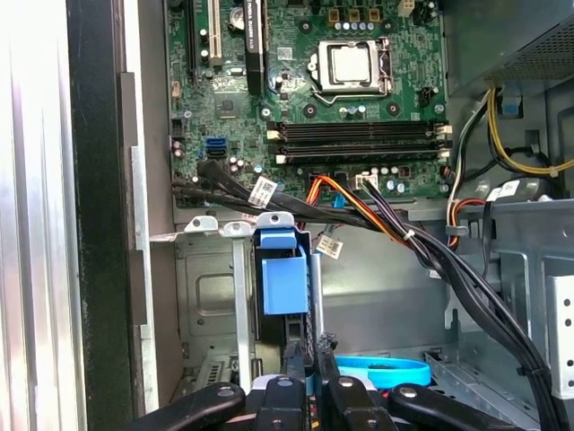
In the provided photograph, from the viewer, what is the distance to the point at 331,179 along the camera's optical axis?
0.276 metres

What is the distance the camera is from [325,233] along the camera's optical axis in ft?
0.891

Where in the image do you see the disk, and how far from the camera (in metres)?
(286, 283), 0.167 metres

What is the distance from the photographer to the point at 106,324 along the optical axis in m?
0.143

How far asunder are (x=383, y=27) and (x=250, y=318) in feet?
0.936

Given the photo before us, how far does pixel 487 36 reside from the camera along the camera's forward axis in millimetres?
274

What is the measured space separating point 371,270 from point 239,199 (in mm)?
153

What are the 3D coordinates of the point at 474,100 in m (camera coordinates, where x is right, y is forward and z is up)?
(0.178, 0.334, 0.113)

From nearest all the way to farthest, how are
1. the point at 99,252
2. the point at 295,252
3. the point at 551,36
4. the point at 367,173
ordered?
the point at 99,252 → the point at 295,252 → the point at 551,36 → the point at 367,173

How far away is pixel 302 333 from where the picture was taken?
0.172 metres

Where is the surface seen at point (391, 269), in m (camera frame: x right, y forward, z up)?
(0.098, 0.334, -0.047)

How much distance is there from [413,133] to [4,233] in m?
0.368

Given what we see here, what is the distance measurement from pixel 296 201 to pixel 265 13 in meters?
0.128

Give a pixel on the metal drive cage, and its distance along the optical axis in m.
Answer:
(211,296), 0.316 m

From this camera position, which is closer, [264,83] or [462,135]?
[264,83]

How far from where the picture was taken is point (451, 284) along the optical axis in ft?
0.765

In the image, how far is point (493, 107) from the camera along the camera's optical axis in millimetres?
307

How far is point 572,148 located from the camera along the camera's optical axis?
0.319 meters

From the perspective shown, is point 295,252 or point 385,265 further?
point 385,265
